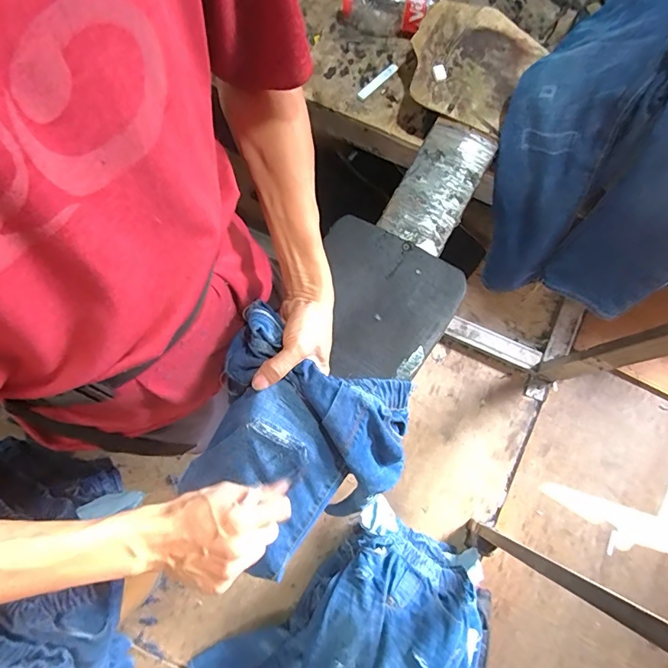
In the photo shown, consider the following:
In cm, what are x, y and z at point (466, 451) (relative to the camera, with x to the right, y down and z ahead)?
(43.3, 38.4, 140.9)

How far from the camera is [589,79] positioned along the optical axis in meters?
0.526

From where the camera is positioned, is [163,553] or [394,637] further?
[394,637]

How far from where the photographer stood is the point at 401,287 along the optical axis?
56.6cm

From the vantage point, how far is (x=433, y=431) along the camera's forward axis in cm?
142.5

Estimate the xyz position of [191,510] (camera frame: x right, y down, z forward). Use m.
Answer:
(-0.133, 0.165, 0.403)

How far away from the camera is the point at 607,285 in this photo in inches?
28.27

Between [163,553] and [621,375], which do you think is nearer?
[163,553]

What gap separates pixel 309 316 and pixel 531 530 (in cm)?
128.6

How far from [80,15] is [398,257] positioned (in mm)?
437

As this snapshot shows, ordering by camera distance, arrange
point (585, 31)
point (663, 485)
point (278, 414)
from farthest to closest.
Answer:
1. point (663, 485)
2. point (585, 31)
3. point (278, 414)

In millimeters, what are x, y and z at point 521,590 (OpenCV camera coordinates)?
(594, 811, 1357)

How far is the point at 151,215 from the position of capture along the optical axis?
11.75 inches

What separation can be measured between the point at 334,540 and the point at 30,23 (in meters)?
1.421

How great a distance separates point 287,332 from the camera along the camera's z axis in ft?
1.518

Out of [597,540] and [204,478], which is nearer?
[204,478]

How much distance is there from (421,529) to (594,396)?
2.368ft

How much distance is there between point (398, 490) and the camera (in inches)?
54.24

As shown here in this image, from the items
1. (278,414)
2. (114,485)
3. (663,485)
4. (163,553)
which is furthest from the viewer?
(663,485)

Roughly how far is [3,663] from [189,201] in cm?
69.4

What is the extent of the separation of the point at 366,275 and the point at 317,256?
0.374 ft

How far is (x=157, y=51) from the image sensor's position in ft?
0.795

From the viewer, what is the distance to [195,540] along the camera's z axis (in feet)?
1.294
